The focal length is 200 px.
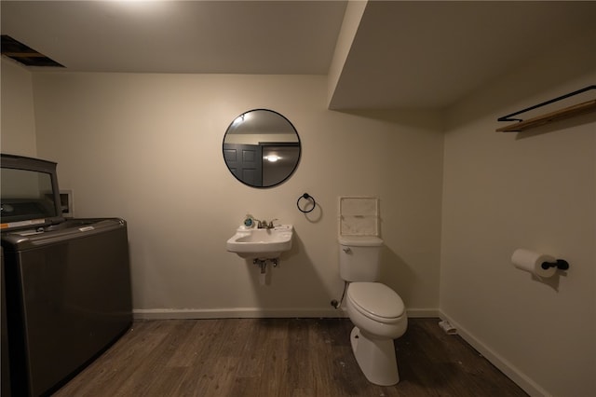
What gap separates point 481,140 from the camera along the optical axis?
1.46 metres

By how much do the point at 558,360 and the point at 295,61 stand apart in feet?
7.85

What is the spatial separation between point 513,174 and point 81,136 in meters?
3.27

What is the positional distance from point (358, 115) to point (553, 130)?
1.16m

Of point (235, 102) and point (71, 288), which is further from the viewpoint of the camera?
point (235, 102)

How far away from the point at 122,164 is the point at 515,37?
276 cm

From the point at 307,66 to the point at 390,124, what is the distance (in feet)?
2.85

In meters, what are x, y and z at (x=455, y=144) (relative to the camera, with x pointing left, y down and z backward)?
(-1.31, -0.44, -1.70)

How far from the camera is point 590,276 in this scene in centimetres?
91

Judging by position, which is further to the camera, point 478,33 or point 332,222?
point 332,222

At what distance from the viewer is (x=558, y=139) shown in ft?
3.36

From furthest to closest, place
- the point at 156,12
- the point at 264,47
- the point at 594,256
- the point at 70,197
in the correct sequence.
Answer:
1. the point at 70,197
2. the point at 264,47
3. the point at 156,12
4. the point at 594,256

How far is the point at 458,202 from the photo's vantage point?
1.68 metres

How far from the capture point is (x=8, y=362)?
1014mm

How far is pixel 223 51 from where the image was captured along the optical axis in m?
1.52

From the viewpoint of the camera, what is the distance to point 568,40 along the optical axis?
1.00 m

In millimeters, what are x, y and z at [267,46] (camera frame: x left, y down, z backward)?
(215, -1084, -1459)

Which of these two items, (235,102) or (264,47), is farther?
(235,102)

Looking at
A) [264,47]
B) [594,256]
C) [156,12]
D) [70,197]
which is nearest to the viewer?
[594,256]

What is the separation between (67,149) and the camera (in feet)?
5.85

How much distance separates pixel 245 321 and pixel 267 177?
1.30 metres

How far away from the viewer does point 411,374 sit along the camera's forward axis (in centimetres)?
131

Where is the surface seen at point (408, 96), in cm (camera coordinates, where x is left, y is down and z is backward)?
(-85, -79, -158)
